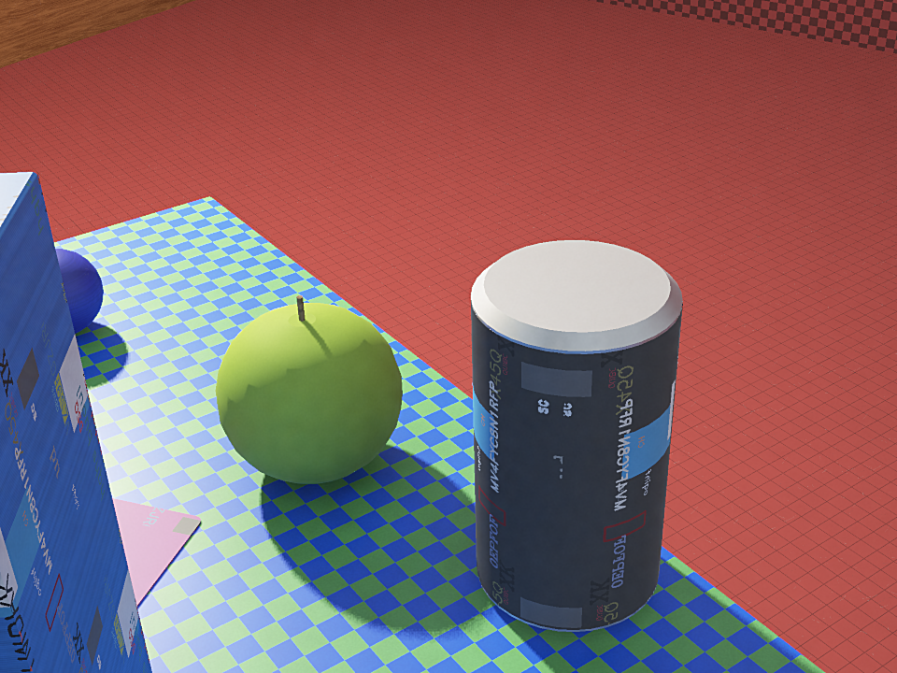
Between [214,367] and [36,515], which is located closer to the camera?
[36,515]

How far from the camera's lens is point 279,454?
1.486ft

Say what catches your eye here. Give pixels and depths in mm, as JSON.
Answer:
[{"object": "can", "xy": [572, 430], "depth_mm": 363}]

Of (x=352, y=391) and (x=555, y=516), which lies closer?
(x=555, y=516)

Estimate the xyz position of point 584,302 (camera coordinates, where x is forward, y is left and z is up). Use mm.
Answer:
(364, -41, 10)

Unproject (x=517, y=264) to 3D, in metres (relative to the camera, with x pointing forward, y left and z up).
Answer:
(0.385, -0.022, 0.023)

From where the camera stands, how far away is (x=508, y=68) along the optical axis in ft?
9.899

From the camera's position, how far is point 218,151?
8.598ft

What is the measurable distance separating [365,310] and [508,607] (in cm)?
162.6

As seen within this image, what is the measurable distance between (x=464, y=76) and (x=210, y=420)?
255.2 cm

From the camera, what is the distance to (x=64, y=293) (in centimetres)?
27.1

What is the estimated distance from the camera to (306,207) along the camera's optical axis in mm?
2374

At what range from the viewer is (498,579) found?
1.353 feet

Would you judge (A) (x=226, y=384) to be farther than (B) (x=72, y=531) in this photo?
Yes

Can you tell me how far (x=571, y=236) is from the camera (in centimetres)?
223.7

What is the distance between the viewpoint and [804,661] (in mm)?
400

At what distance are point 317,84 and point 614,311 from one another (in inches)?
106.24

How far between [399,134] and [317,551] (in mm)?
2288
